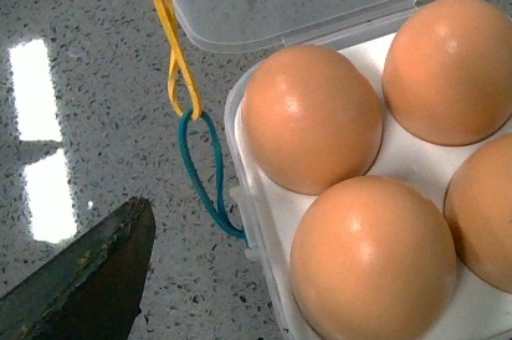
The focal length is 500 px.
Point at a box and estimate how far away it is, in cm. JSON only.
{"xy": [415, 159], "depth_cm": 14.8}
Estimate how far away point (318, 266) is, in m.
0.118
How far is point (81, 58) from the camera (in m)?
0.216
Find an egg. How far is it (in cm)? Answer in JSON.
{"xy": [373, 266], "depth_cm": 11.2}
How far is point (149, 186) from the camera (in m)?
0.186
